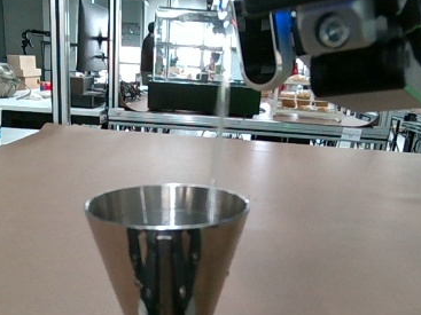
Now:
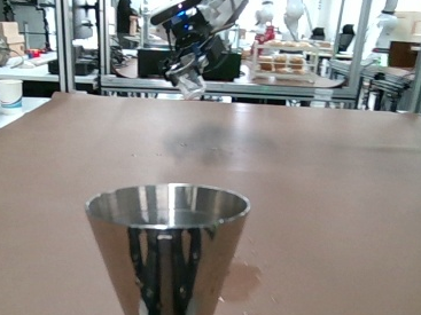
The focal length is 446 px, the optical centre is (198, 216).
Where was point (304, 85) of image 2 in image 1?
[330, 123]
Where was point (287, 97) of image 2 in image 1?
[311, 136]
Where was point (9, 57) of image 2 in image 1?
[17, 89]
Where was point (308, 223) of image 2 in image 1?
out of view
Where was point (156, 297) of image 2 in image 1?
on the gripper
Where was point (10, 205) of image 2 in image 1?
out of view
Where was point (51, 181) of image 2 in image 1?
out of view
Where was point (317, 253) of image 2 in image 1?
out of view
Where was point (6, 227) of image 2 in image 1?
out of view
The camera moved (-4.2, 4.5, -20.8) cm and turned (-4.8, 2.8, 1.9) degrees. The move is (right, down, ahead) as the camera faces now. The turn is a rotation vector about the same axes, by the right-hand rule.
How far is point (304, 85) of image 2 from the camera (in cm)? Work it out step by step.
Same point in image 1: (330, 123)
Lens distortion: small
Without the rotation = (330, 123) rotated by (4.8, -2.8, -1.9) degrees = (305, 81)
Shift in y = 81 - 85 = -4 px, too small to triangulate
Depth by eye ≈ 209.7 cm
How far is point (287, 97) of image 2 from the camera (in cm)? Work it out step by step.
Same point in image 1: (311, 136)
Lens distortion: small
Without the rotation = (311, 136) rotated by (4.8, -2.8, -1.9) degrees = (287, 94)
Shift in y = 94 - 97 = -3 px, too small to triangulate
Depth by eye ≈ 206.0 cm
